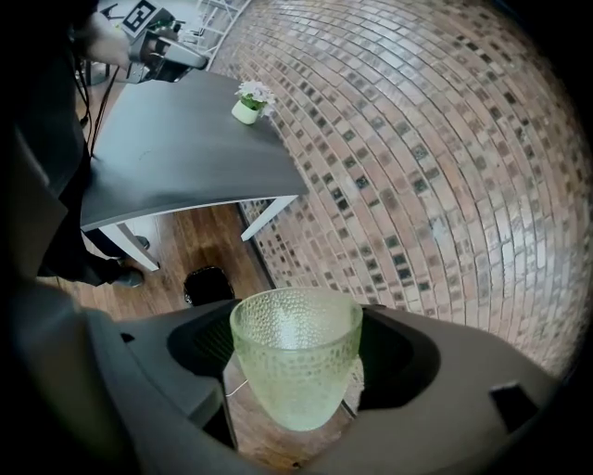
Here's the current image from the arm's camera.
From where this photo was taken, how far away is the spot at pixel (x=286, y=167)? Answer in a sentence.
The z-distance from the camera to the spot at pixel (x=286, y=167) is 63.8 centimeters.
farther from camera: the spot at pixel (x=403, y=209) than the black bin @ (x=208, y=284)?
No
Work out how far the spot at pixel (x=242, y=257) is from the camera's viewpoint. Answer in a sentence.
From the viewpoint of this photo, the spot at pixel (x=242, y=257) is 114.6 centimeters away.
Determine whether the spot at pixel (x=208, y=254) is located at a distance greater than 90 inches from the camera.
No
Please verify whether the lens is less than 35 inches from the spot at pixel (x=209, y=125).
Yes
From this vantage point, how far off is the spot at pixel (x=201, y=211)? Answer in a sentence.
The range from the camera to the spot at pixel (x=201, y=211) is 107.3 centimeters.
